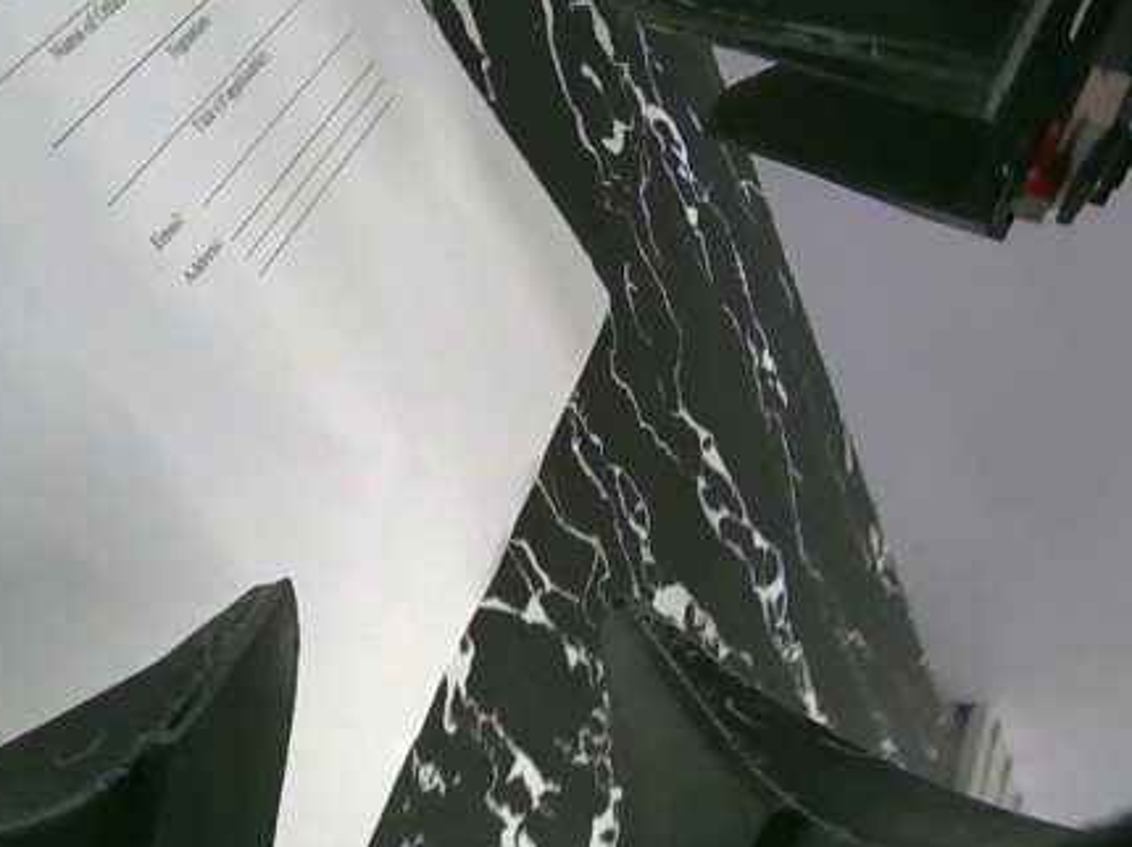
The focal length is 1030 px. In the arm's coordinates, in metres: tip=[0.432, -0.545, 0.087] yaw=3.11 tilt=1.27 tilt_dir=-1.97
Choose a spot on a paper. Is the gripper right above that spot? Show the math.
Paper: at (101, 272)
Going straight down, the gripper lands at: (195, 637)
Offset right in the image ≈ -0.027 m
Offset up in the image ≈ 0.062 m
Image right, in the arm's axes = (cos(yaw), sin(yaw)) = (cos(3.11), sin(3.11)) = (-1.000, 0.032)
Image up, in the arm's axes = (-sin(yaw), cos(yaw)) = (-0.032, -1.000)
Move = offset right × image right + offset up × image up = -0.027 × (-1.000, 0.032) + 0.062 × (-0.032, -1.000) = (0.025, -0.063) m
New position = tip + move = (0.432, -0.545) + (0.025, -0.063) = (0.457, -0.608) m
Distance to move = √(0.025² + (-0.063)²) = 0.068 m
Lined up (within 0.02 m)? 0.068 ≥ 0.02, so no
